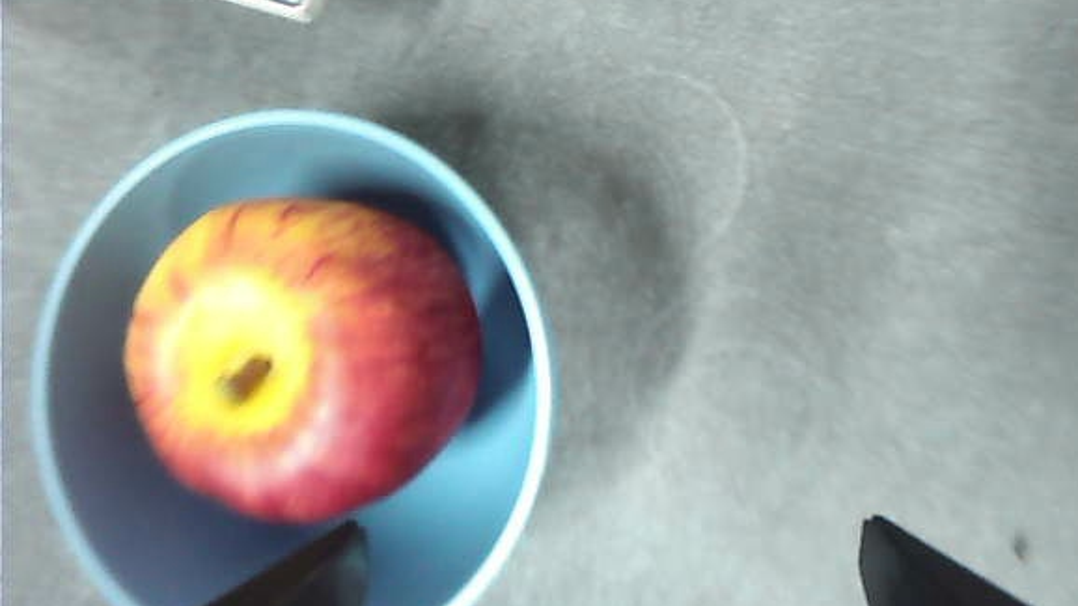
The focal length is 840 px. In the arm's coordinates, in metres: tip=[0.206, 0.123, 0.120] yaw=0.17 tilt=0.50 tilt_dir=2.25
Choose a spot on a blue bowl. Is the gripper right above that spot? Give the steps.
Blue bowl: at (155, 543)
Going straight down, the gripper lands at: (708, 480)
Offset right in the picture ≈ -0.122 m
Offset up in the picture ≈ -0.014 m
Picture right, in the arm's axes = (cos(yaw), sin(yaw)) = (cos(0.17), sin(0.17)) = (0.986, 0.169)
Picture up, in the arm's axes = (-sin(yaw), cos(yaw)) = (-0.169, 0.986)
Move = offset right × picture right + offset up × picture up = -0.122 × (0.986, 0.169) + (-0.014) × (-0.169, 0.986) = (-0.118, -0.034) m
Target = tip + move = (0.206, 0.123) + (-0.118, -0.034) = (0.088, 0.089) m
Distance to move = √((-0.118)² + (-0.034)²) = 0.123 m
Lined up (within 0.02 m)? 0.123 ≥ 0.02, so no
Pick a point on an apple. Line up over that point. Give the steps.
Apple: at (304, 338)
Going straight down, the gripper lands at: (708, 480)
Offset right in the picture ≈ -0.072 m
Offset up in the picture ≈ 0.033 m
Picture right, in the arm's axes = (cos(yaw), sin(yaw)) = (cos(0.17), sin(0.17)) = (0.986, 0.169)
Picture up, in the arm's axes = (-sin(yaw), cos(yaw)) = (-0.169, 0.986)
Move = offset right × picture right + offset up × picture up = -0.072 × (0.986, 0.169) + 0.033 × (-0.169, 0.986) = (-0.077, 0.020) m
Target = tip + move = (0.206, 0.123) + (-0.077, 0.020) = (0.129, 0.143) m
Distance to move = √((-0.077)² + 0.020²) = 0.080 m
Lined up before moving (within 0.02 m)? 0.080 ≥ 0.02, so no
